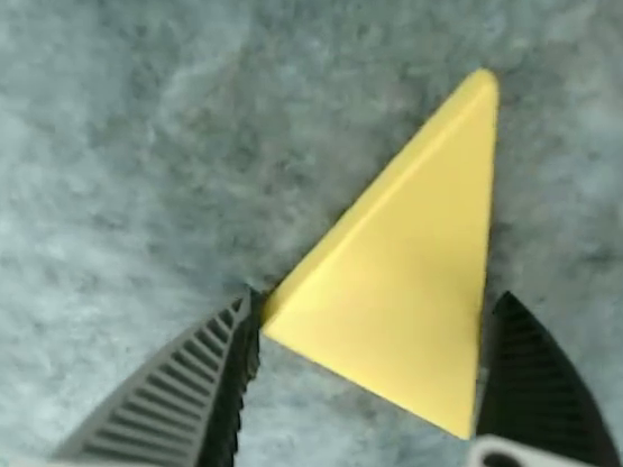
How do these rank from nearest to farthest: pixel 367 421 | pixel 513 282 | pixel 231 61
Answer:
pixel 231 61 < pixel 513 282 < pixel 367 421

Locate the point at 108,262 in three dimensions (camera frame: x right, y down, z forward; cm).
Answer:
(-4.4, 0.6, 11.1)

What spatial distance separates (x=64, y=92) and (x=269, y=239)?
0.159 feet

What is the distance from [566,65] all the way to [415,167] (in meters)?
0.03

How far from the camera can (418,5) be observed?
90 mm

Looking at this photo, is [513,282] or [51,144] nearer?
[51,144]

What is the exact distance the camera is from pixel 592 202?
0.366 feet

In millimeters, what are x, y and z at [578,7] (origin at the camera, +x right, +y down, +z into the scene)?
(48, -41, 91)

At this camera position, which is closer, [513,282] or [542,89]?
[542,89]

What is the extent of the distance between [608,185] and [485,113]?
0.127 ft

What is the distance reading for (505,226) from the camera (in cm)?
11.3

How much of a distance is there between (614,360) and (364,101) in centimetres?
10.0

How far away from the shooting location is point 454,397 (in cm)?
12.4

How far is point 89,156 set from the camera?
10.0 cm

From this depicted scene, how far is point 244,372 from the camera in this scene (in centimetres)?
10.7

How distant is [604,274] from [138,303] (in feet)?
0.36

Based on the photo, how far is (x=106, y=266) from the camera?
11.2 cm

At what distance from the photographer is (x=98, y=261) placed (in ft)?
0.36

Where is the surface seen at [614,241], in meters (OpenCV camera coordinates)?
(0.070, 0.002, 0.117)

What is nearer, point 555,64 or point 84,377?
point 555,64

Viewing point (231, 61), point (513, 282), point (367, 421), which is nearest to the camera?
point (231, 61)

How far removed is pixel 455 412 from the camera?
0.13 m

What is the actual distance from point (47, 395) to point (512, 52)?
133 millimetres
